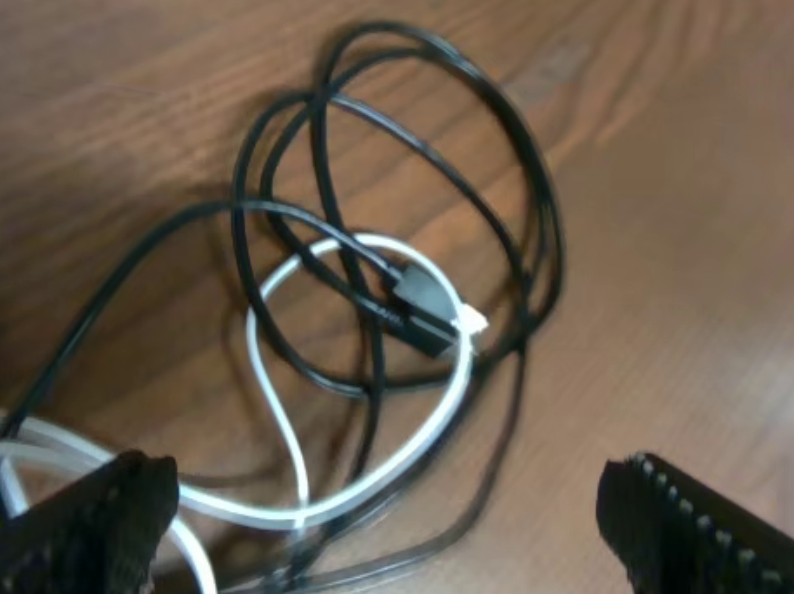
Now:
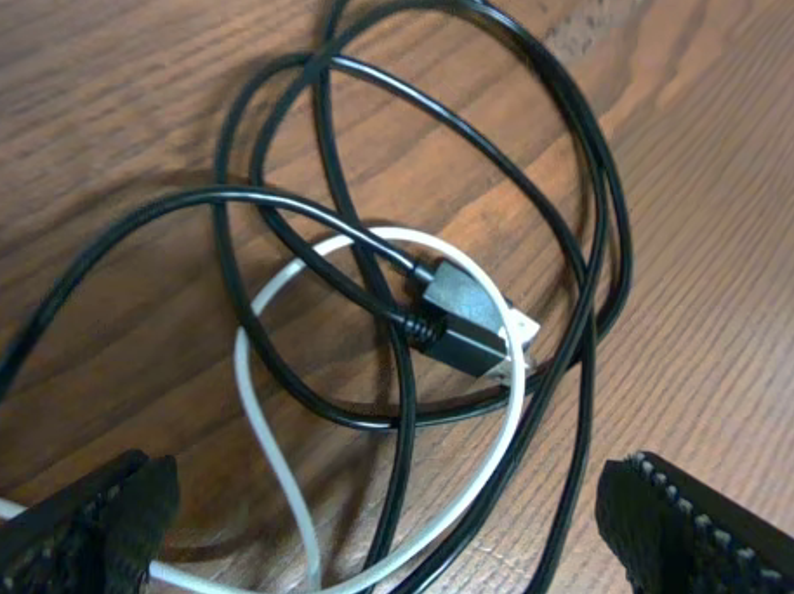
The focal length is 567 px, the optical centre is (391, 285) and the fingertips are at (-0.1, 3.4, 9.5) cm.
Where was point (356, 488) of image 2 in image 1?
[335, 437]
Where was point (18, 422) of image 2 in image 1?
[77, 375]
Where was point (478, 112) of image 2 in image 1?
[446, 145]
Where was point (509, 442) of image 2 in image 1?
[456, 408]
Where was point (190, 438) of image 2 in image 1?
[207, 393]
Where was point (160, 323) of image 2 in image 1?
[188, 303]
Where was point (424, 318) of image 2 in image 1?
[393, 309]
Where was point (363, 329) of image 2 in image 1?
[346, 314]
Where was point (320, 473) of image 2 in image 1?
[309, 424]
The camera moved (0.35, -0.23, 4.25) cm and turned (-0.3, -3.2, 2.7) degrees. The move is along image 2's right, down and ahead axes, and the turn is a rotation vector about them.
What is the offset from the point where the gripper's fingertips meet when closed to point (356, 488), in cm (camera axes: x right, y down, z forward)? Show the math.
Same point in image 1: (335, 437)
Lens distortion: small
With the camera's turn undone = (335, 437) rotated by (0.3, 3.2, -2.7) degrees = (374, 435)
Parallax in y = 435 - 488 = -53 px
Pixels from centre = 435 - 285 = 150 px
Depth = (focal length * move down - pixels from centre * move ahead) / parallax = (567 * (-0.23) - 150 * 4.25) / (-53) = (-130.41 - 637.5) / (-53) = -767.91 / (-53) = 14.5 cm
Right of the camera = (x - centre x) * depth / focal length = (356 - 391) * 14.5 / 567 = -0.9 cm
Down from the camera = (y - centre y) * depth / focal length = (488 - 285) * 14.5 / 567 = 5.2 cm
From the fingertips = (right, down, depth) - fingertips = (-0.9, 5.2, 14.5) - (-0.1, 3.4, 9.5) = (-0.8, 1.8, 5.0) cm
Between the fingers? no
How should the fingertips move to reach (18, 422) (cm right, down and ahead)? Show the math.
Same point in image 1: (77, 375)
Lens distortion: small
With the camera's turn undone = (77, 375) rotated by (0.3, 3.2, -2.7) degrees = (122, 383)
Parallax in x = 122 - 18 = 104 px
Pixels from centre = 122 - 391 = -269 px
Depth = (focal length * move right - pixels from centre * move ahead) / parallax = (567 * 0.35 - (-269) * 4.25) / 104 = (198.45 - (-1143.25)) / 104 = 1341.7 / 104 = 12.9 cm
Right of the camera = (x - centre x) * depth / focal length = (18 - 391) * 12.9 / 567 = -8.5 cm
Down from the camera = (y - centre y) * depth / focal length = (422 - 285) * 12.9 / 567 = 3.1 cm
From the fingertips = (right, down, depth) - fingertips = (-8.5, 3.1, 12.9) - (-0.1, 3.4, 9.5) = (-8.4, -0.3, 3.4) cm
Between the fingers? no
